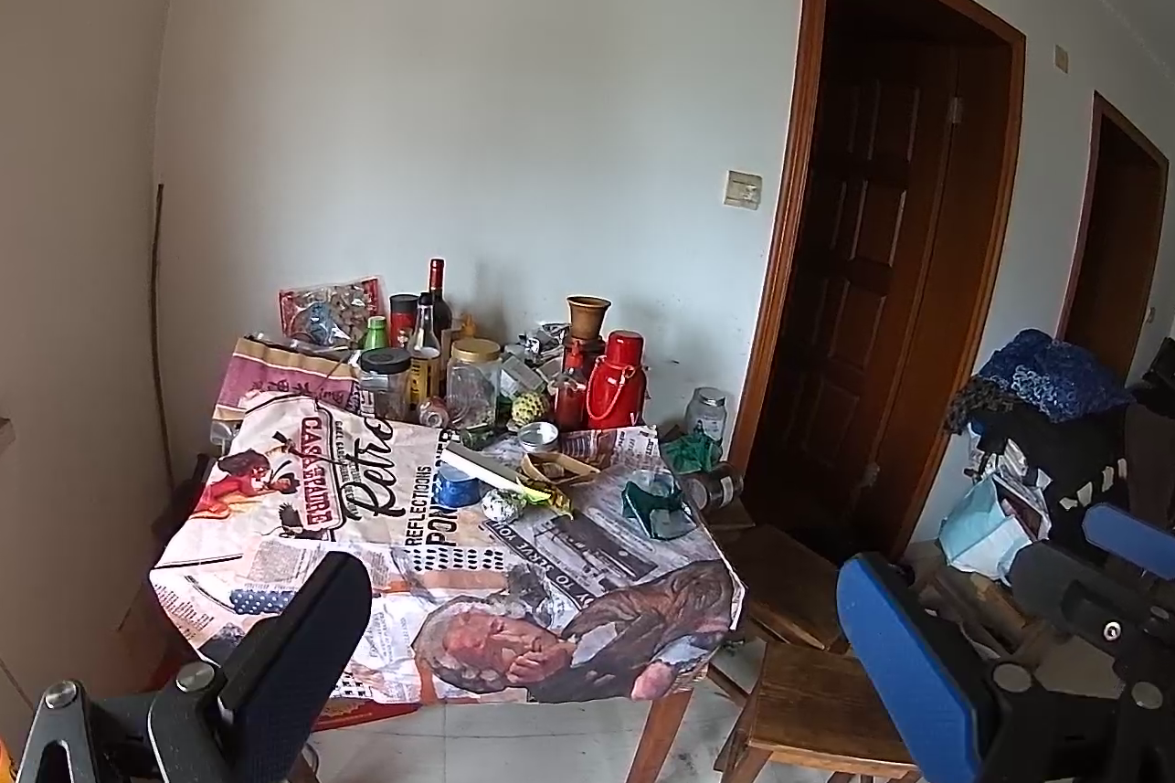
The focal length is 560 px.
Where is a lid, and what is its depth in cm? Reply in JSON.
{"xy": [386, 360], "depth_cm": 89.4}
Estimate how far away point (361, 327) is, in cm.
115.6
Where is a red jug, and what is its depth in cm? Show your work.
Location: (615, 385)
Edge pixels: (615, 330), (615, 427)
Apparent size = 427 - 330 = 97 px
Physical size ≈ 17.2 cm
Depth = focal length · physical size / apparent size = 560 · 17.2 / 97 = 99.3 cm
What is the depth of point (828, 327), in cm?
214.4
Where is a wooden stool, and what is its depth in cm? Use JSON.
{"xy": [813, 711], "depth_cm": 79.1}
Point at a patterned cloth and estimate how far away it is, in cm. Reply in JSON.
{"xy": [1062, 381], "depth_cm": 134.1}
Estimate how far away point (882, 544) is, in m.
1.932
